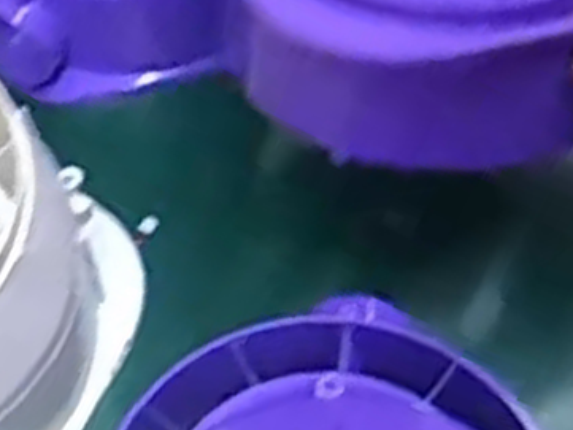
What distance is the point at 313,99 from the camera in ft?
1.170

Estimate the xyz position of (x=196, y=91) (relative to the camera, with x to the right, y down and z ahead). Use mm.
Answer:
(-33, -45, 467)

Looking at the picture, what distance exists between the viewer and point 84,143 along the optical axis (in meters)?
0.468

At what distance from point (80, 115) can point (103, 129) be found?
0.010 metres

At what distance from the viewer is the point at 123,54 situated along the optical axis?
463 millimetres

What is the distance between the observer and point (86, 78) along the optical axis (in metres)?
0.463

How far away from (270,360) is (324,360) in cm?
1.6

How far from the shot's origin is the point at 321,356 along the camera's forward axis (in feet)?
1.215

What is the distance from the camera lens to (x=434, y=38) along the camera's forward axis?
326 millimetres

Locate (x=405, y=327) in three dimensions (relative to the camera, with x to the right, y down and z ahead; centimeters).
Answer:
(3.4, 3.3, 36.9)

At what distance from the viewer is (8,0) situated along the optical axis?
43.5cm

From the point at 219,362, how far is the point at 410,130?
0.086m

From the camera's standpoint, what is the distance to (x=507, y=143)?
35.2 cm

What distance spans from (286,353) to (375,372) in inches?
1.04

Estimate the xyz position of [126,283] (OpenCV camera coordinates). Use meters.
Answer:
(-0.053, 0.023, 0.422)

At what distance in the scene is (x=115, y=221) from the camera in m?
0.430

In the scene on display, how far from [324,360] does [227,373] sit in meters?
0.028
